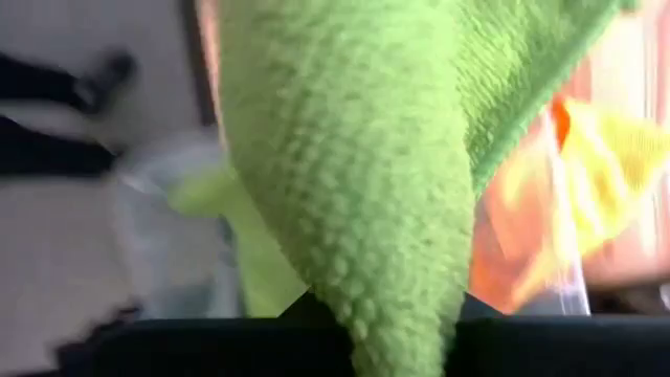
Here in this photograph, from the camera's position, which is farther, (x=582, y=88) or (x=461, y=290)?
(x=582, y=88)

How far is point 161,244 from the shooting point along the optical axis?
13.82 inches

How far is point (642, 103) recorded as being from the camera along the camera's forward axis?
333 mm

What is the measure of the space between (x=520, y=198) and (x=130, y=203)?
0.385 m

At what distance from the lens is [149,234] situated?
0.350 metres

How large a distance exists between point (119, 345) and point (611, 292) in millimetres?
445

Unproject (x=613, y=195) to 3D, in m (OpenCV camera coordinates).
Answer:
(0.247, 0.005, 0.305)

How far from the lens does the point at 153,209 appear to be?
1.141 feet

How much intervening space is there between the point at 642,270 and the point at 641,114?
159 mm

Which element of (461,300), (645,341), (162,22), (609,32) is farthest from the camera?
(162,22)

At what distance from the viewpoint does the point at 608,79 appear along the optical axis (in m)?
0.333

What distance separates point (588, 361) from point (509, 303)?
32.3 cm

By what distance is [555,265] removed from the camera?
309 mm

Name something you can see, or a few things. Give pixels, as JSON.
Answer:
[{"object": "green towel", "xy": [393, 304]}]

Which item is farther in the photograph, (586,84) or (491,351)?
(586,84)

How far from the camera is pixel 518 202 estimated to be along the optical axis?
317mm

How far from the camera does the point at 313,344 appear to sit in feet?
0.114

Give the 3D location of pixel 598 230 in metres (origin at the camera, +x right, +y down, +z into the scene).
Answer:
(0.232, 0.038, 0.304)
